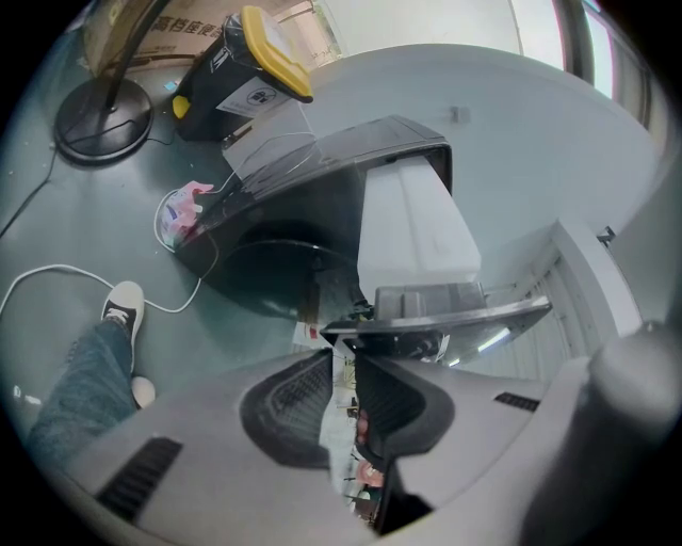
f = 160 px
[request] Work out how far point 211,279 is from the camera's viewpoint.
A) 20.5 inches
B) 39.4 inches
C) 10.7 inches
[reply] A
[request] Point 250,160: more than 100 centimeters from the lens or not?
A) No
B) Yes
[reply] A
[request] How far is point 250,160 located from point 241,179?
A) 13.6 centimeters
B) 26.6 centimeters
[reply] A
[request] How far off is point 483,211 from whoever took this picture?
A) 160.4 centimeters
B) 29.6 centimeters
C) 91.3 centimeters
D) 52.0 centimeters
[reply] C
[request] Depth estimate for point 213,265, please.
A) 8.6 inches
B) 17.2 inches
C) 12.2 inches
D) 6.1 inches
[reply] B
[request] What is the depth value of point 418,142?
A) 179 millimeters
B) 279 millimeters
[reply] A
